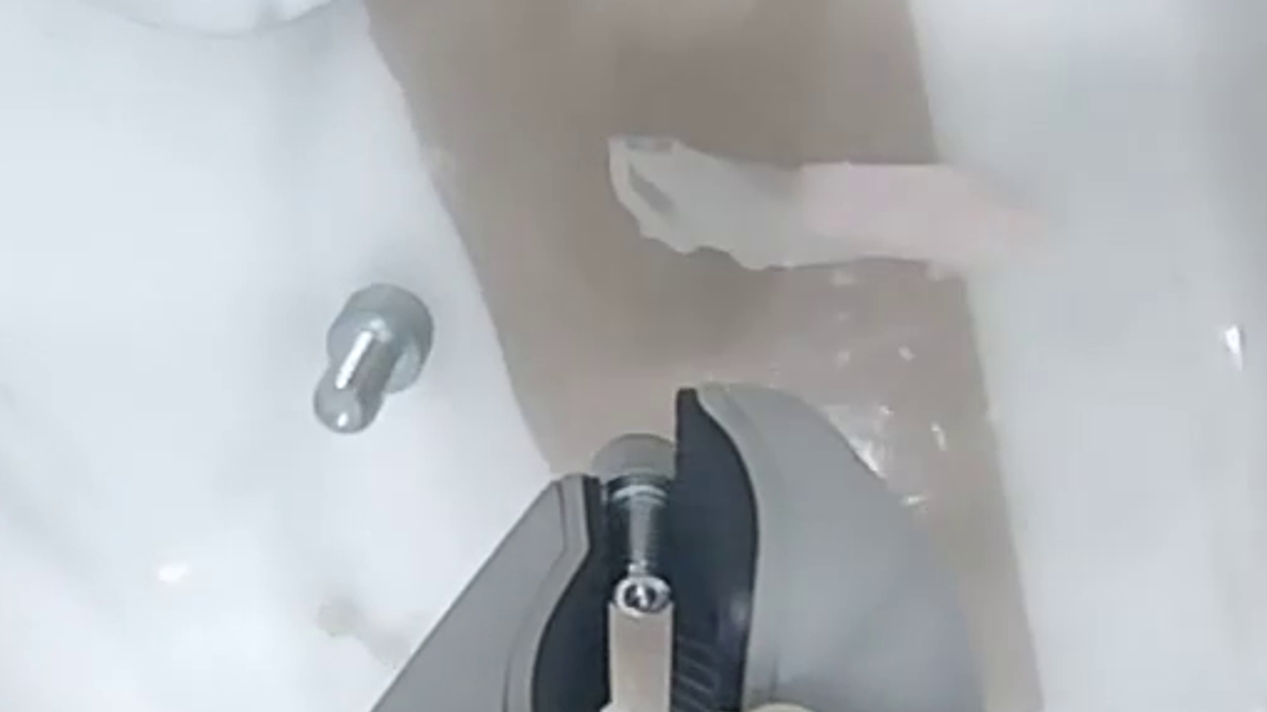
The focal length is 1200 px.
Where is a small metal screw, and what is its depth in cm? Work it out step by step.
Pixel: (640, 461)
Edge pixels: (633, 434), (633, 616)
Size in pixels = 616 − 434 = 182 px
True size ≈ 2.0 cm
Depth = focal length × true size / size in pixels = 1200 × 2.0 / 182 = 13.2 cm
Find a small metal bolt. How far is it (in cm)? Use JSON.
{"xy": [377, 342], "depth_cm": 15.4}
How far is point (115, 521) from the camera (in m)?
0.182
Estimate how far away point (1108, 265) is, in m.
0.148
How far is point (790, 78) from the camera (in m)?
0.136
